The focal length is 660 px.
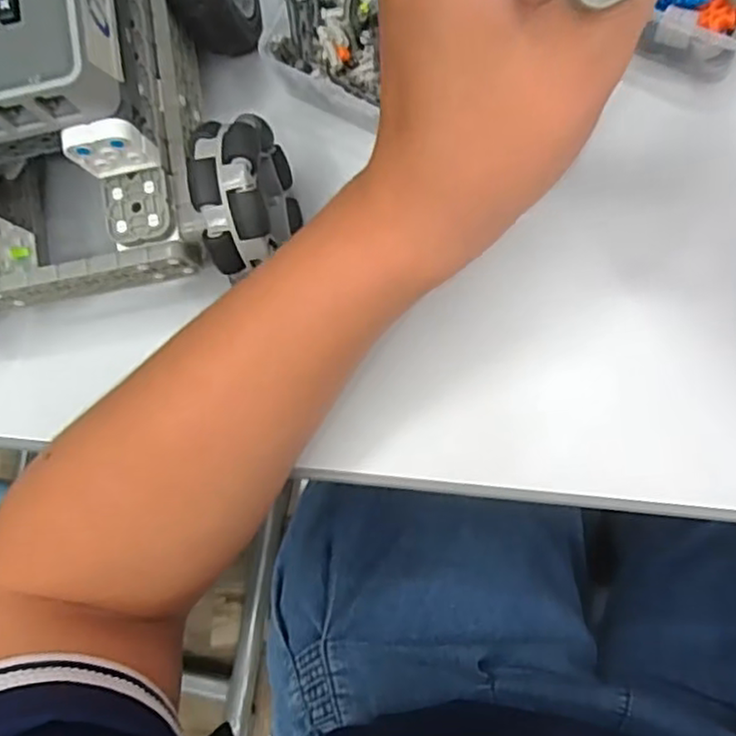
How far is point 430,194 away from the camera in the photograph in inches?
7.22

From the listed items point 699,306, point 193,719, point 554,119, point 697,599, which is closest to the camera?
point 554,119

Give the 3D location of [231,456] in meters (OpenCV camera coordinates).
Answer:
(-0.046, 0.031, 0.226)

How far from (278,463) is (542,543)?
0.260 m

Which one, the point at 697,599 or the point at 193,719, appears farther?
the point at 193,719

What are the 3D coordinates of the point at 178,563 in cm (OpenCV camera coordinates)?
(-7.0, 7.4, 24.4)

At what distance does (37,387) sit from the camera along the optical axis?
32.2 cm

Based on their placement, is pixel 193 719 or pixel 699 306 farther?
pixel 193 719

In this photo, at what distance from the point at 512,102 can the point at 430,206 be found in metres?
0.033

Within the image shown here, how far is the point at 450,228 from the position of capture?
0.188m

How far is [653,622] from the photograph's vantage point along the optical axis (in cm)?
42.3

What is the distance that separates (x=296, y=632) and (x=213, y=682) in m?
0.526

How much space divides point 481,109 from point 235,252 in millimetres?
112

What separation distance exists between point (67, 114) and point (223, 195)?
53 millimetres

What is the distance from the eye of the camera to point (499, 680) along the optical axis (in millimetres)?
390

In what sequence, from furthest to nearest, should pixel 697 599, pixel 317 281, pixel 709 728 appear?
1. pixel 697 599
2. pixel 709 728
3. pixel 317 281

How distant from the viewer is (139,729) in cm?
21.1

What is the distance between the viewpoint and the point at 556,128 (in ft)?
0.570

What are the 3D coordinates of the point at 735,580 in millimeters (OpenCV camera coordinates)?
(245, 141, 407)

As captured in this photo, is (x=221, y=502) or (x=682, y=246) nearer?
(x=221, y=502)

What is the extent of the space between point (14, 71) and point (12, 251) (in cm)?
8.7

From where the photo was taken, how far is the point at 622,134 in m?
0.277

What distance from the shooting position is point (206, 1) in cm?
26.7
